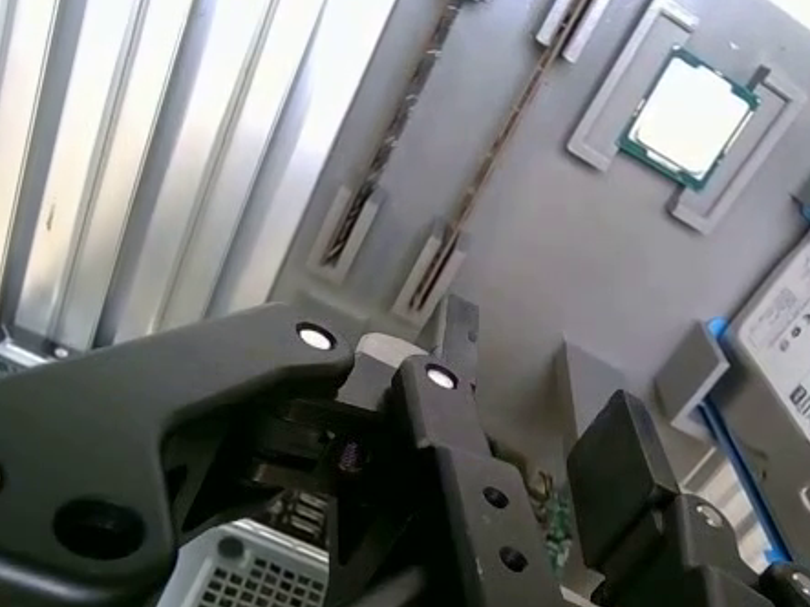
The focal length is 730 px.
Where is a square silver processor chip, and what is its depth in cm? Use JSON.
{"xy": [693, 112], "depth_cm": 25.2}
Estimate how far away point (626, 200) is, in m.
0.279
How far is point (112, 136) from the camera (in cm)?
27.4
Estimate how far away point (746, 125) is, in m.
0.256
